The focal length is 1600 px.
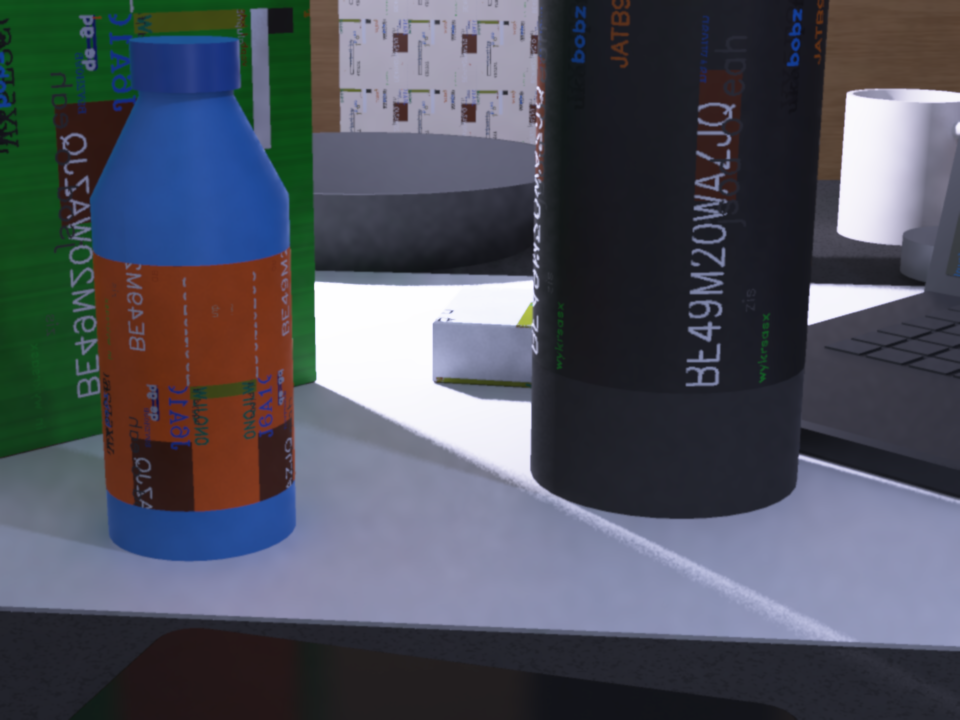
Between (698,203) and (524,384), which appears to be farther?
(524,384)

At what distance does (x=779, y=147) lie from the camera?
467mm

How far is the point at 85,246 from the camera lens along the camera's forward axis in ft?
1.780

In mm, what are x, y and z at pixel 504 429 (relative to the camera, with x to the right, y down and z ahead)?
(9, 25, 573)

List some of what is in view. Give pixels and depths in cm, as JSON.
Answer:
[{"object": "bottle", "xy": [193, 315], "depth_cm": 43.4}]

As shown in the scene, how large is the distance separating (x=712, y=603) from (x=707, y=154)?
128 mm

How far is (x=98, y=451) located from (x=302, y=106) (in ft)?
0.492

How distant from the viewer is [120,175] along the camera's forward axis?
434 mm

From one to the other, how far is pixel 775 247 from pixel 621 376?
0.060 metres

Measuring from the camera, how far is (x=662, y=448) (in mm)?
483

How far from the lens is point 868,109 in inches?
35.62

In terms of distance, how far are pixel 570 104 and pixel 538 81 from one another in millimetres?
25

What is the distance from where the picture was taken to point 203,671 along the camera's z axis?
37.2cm

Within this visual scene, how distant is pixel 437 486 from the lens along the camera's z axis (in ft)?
1.688

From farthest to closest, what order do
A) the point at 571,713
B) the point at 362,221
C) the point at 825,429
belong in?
the point at 362,221
the point at 825,429
the point at 571,713

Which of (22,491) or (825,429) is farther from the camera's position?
(825,429)

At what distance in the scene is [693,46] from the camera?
17.75 inches

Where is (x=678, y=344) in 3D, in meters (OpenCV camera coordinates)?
(0.059, -0.005, 0.474)
